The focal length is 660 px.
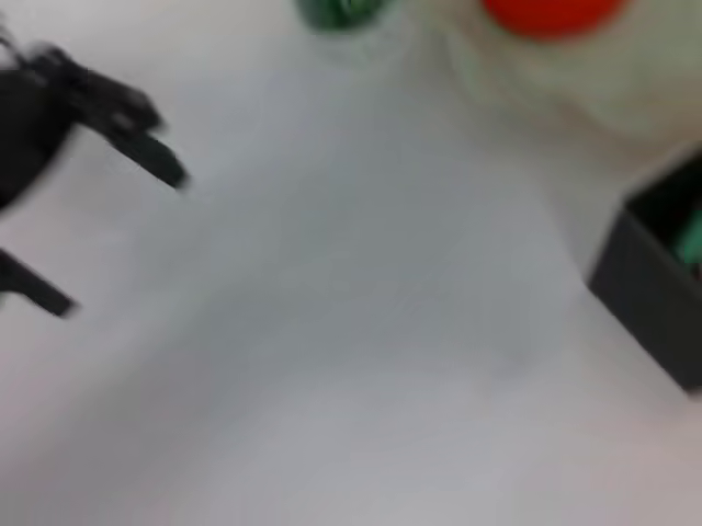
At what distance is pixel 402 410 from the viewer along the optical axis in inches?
12.85

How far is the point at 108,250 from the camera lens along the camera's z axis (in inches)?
15.67

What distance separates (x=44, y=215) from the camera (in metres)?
0.418

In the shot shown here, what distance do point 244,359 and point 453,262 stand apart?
0.402 feet

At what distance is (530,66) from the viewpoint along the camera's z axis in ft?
1.226

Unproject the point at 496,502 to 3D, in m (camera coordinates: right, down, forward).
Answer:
(0.062, 0.108, 0.303)

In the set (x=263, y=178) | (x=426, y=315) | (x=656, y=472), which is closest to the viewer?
(x=656, y=472)

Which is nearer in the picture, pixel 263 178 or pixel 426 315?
pixel 426 315

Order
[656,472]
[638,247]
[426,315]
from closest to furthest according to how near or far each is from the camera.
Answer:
1. [638,247]
2. [656,472]
3. [426,315]

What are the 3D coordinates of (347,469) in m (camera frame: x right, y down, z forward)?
(-0.005, 0.099, 0.323)

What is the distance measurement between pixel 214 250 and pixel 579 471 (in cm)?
22.4

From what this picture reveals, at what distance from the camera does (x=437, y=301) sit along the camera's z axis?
0.342 metres

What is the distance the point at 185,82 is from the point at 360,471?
26.9cm

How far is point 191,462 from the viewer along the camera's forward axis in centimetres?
34.2

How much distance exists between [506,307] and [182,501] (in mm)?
189

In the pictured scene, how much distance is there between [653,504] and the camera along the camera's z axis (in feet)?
0.950

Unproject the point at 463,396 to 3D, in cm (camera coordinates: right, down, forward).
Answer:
(5.1, 6.4, 32.2)

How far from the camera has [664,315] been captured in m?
0.259

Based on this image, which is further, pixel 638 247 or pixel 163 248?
pixel 163 248

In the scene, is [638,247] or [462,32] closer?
[638,247]

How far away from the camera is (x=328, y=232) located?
0.370m

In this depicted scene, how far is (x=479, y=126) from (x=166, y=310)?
204 millimetres

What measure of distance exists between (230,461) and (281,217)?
13.5 cm
